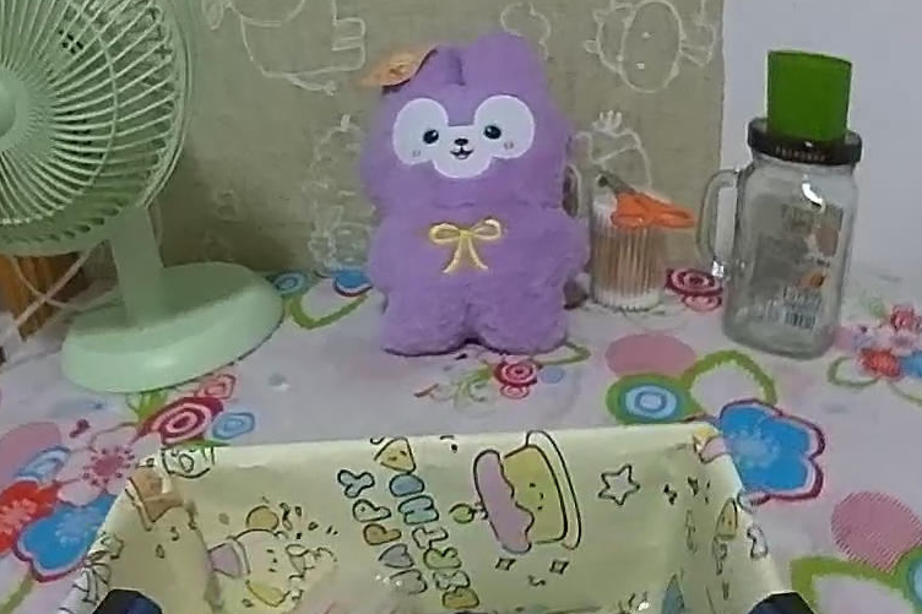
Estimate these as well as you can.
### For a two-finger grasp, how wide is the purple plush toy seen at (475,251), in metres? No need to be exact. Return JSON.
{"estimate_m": 0.12}

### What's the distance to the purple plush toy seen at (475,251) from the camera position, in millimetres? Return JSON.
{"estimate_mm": 455}

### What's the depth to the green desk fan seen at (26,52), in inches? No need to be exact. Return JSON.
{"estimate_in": 13}

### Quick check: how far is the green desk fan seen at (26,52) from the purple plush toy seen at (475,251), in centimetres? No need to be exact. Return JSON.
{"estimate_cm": 29}

